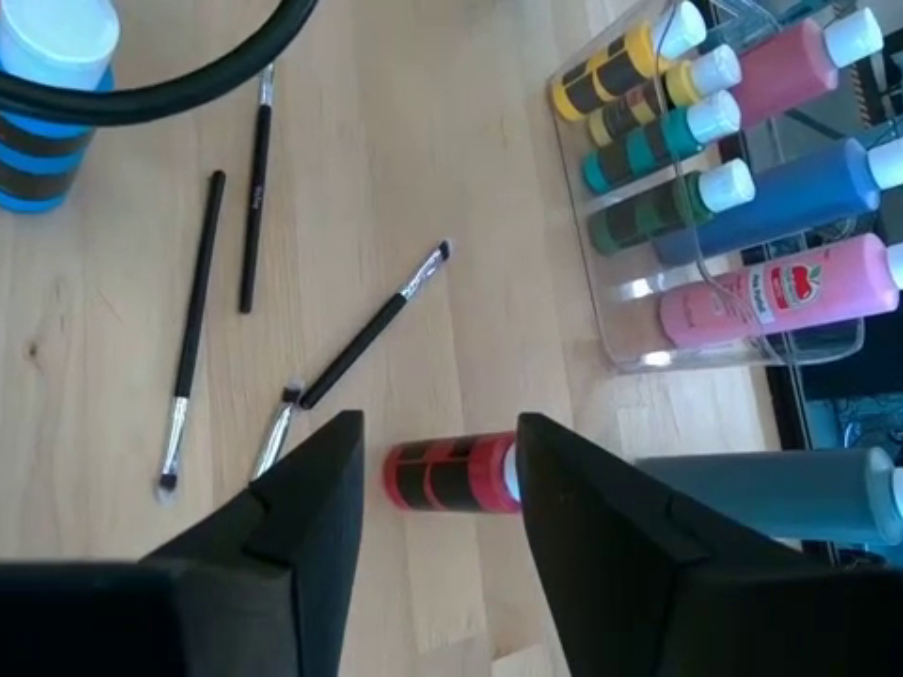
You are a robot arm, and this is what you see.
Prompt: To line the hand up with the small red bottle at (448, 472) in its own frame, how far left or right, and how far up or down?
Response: 1.4cm to the right, 9.0cm down

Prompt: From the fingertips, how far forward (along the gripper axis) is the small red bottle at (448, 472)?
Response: Approximately 12.7cm

